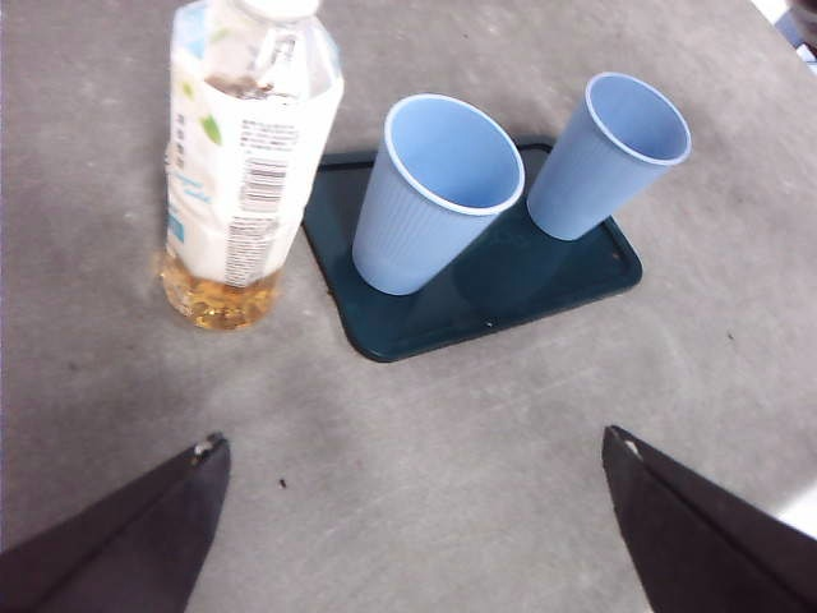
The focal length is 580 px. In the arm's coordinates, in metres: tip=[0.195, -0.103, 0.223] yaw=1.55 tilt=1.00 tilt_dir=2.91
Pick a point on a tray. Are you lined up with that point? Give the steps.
Tray: pixel (562, 273)
Going straight down, the gripper lands at: (290, 598)
Gap right in the picture ≈ 0.179 m
Gap up in the picture ≈ 0.233 m
Picture right, in the arm's axes = (cos(yaw), sin(yaw)) = (cos(1.55), sin(1.55)) = (0.021, 1.000)
Picture up, in the arm's axes = (-sin(yaw), cos(yaw)) = (-1.000, 0.021)
Move = gap right × picture right + gap up × picture up = 0.179 × (0.021, 1.000) + 0.233 × (-1.000, 0.021) = (-0.229, 0.184) m
Goal = tip + move = (0.195, -0.103) + (-0.229, 0.184) = (-0.034, 0.081) m
Distance to move = √((-0.229)² + 0.184²) = 0.294 m
Lined up (within 0.02 m)? 0.294 ≥ 0.02, so no
